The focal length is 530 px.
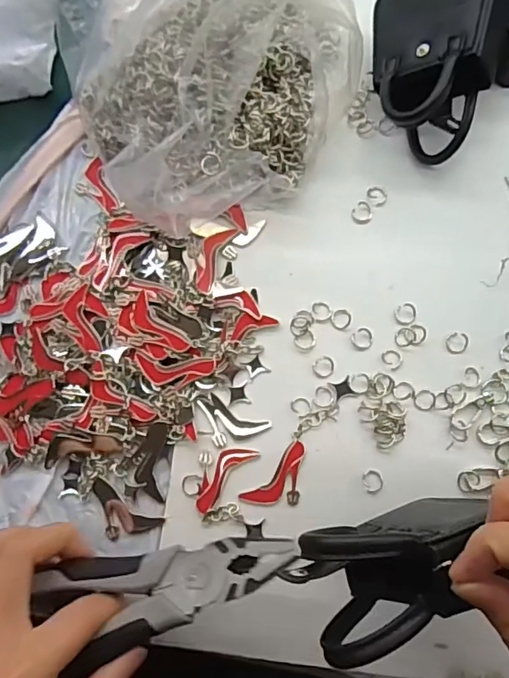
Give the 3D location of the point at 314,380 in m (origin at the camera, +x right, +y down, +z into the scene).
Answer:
(0.036, 0.025, 0.315)

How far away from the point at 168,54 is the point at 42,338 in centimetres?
18.9

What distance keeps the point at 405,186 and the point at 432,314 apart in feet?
0.284

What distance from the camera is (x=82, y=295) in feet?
1.118

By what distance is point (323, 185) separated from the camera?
1.131 ft

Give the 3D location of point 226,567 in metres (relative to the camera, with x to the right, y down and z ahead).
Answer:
(-0.014, 0.111, 0.250)

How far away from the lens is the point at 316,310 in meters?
0.325

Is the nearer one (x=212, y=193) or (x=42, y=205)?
(x=212, y=193)

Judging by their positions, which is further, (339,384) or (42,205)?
(42,205)

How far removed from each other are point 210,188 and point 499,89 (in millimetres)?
206

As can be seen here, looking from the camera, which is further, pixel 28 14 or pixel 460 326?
pixel 28 14

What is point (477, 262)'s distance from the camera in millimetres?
323

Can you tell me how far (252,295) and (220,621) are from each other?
0.623ft

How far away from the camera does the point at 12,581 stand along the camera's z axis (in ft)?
0.788

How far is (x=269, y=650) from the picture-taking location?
0.281 m

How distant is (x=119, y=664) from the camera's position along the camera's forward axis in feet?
0.803

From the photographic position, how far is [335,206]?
34.2 cm

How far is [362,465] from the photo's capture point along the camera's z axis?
29.8 cm

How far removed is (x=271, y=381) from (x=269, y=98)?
0.571 ft

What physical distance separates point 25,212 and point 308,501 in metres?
0.258

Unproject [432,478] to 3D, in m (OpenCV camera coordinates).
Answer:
(0.103, 0.081, 0.292)
